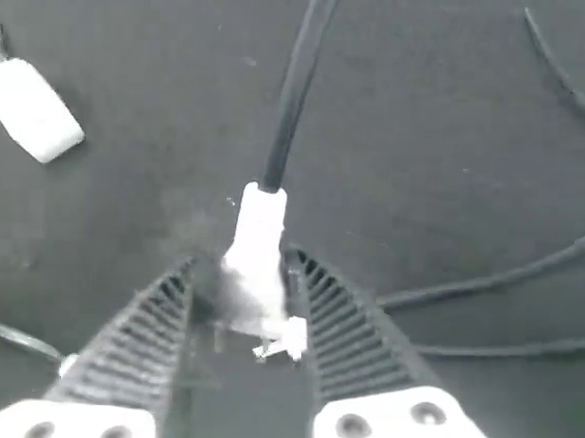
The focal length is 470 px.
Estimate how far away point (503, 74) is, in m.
0.256
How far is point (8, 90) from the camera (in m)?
0.251
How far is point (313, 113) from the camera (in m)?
0.257
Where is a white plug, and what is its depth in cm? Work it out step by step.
Pixel: (29, 108)
Opposite edges: (5, 127), (54, 91)
Apparent size = √((54 - 5)² + (127 - 91)²) = 61 px
True size ≈ 3.1 cm
Distance from the camera = focal length × true size / apparent size = 470 × 3.1 / 61 = 23.9 cm
